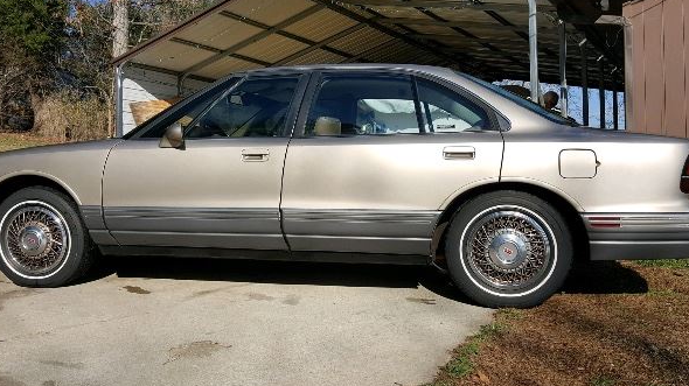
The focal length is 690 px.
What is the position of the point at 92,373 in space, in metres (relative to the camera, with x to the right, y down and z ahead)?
(-1.22, 0.88, 3.30)

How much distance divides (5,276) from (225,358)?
8.77ft

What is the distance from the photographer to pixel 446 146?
14.2ft

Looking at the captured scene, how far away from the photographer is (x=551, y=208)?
14.0 feet

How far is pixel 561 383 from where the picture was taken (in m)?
3.18

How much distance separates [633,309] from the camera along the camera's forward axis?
4.38m

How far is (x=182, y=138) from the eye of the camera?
466cm

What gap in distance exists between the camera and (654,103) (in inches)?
330

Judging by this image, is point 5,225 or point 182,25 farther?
point 182,25

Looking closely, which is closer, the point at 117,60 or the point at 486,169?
the point at 486,169

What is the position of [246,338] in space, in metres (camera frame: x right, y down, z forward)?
(-0.54, 0.81, 3.82)

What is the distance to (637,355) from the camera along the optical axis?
350 centimetres

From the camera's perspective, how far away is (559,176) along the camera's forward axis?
13.7 ft

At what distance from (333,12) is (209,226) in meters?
6.93

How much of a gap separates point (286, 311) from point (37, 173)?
2.09 m

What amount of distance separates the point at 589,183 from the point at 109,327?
117 inches

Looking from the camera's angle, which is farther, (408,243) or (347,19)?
(347,19)

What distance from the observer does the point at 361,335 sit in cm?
389

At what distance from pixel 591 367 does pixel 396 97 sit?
213 cm

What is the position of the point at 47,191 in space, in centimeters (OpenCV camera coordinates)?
(-214, -1, 488)

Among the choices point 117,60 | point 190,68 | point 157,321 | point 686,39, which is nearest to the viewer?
point 157,321

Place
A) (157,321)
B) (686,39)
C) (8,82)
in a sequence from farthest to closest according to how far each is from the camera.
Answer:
(8,82) → (686,39) → (157,321)

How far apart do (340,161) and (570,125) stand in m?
1.51
